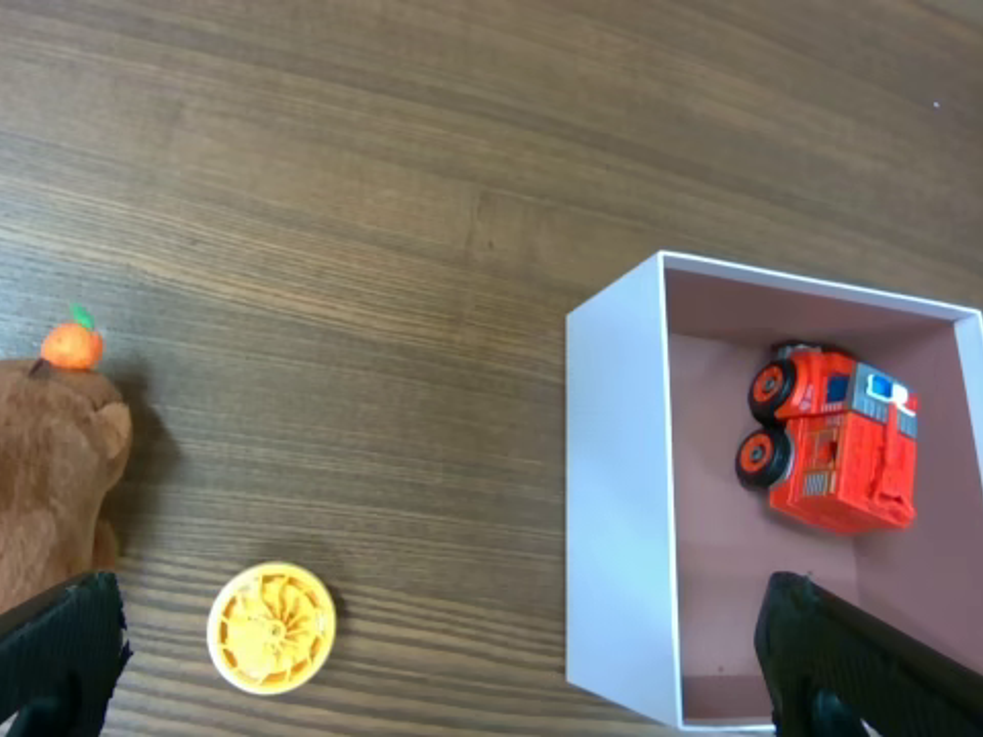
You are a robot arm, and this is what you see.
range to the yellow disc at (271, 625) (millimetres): 270
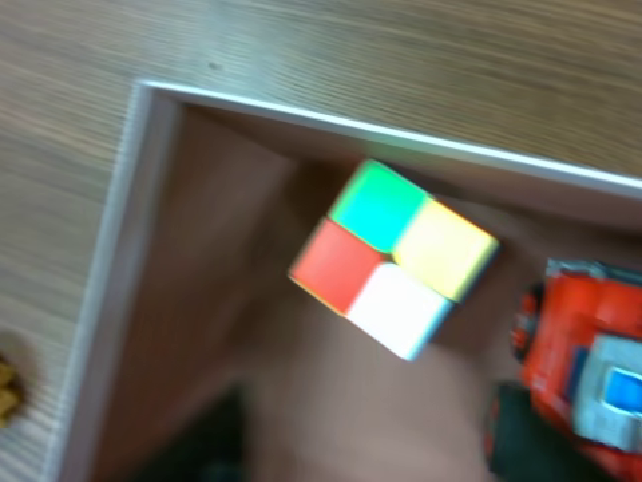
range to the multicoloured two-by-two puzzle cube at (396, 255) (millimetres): 145
